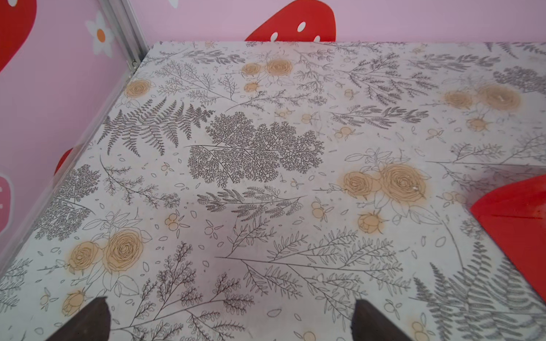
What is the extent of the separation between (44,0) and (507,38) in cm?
57.4

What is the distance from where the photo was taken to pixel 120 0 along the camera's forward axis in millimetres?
339

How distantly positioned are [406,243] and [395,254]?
0.54 inches

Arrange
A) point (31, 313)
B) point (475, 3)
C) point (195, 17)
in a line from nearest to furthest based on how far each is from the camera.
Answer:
point (31, 313)
point (475, 3)
point (195, 17)

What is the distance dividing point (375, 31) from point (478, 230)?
27.4 centimetres

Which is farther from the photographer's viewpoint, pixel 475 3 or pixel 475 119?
pixel 475 3

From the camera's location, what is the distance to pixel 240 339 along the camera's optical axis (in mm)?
179

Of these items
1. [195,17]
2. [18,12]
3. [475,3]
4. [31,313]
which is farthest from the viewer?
[195,17]

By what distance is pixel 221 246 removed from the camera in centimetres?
21.4

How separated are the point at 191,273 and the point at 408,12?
0.403 metres

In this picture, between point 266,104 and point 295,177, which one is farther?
point 266,104

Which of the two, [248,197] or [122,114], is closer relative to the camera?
[248,197]

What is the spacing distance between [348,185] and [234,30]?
30.3cm

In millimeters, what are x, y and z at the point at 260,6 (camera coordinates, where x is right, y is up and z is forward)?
(-21, 229, 365)

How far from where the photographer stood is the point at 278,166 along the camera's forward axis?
0.853ft

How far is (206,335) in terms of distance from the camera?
179mm

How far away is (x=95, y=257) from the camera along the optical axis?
0.668 ft

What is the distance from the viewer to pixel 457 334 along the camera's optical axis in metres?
0.188

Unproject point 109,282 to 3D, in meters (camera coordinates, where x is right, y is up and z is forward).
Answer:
(-0.142, -0.091, 0.194)

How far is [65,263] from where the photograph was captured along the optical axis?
0.201 meters

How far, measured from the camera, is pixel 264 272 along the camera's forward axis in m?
0.205

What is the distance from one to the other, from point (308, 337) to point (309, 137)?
0.583 feet

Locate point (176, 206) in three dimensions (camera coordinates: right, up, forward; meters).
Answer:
(-0.097, -0.034, 0.233)
